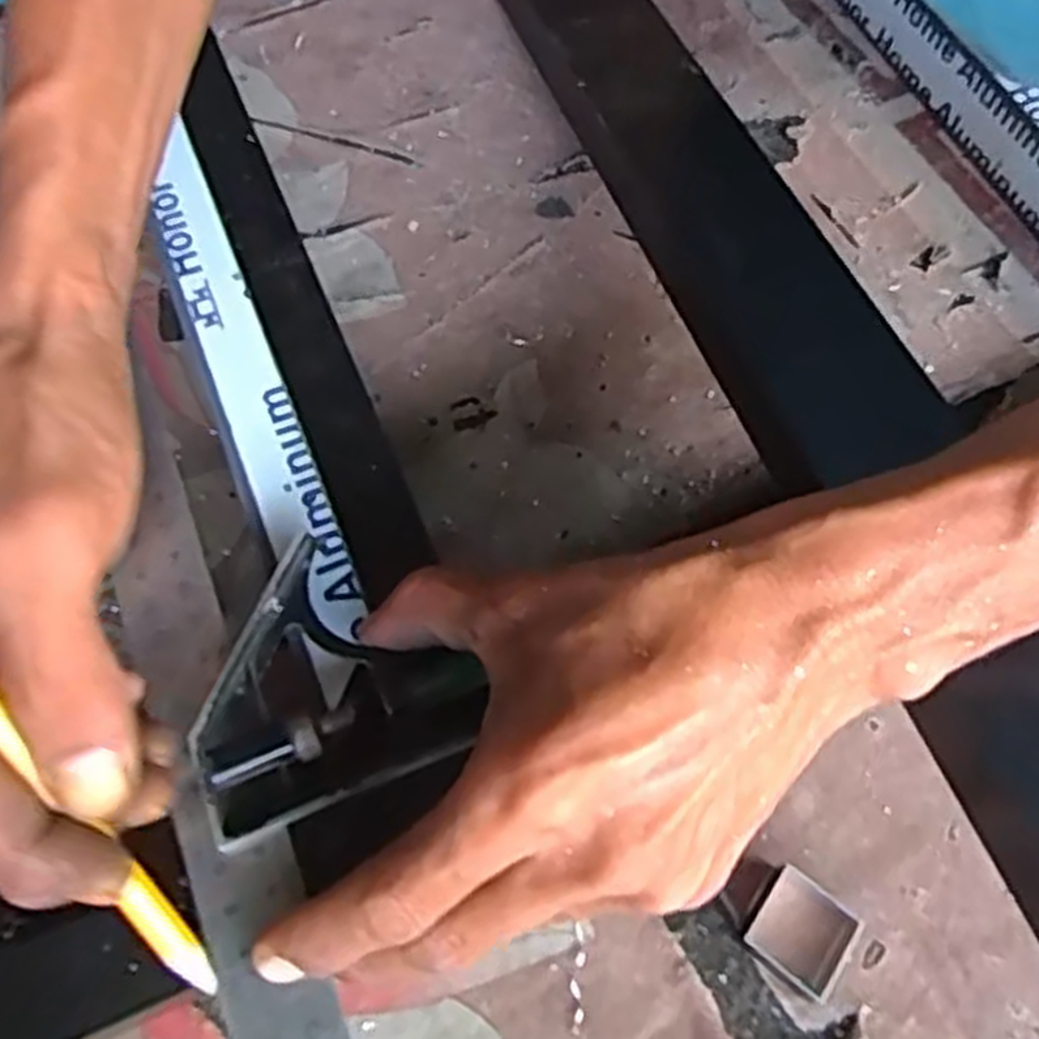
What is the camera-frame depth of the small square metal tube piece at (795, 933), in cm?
28.7
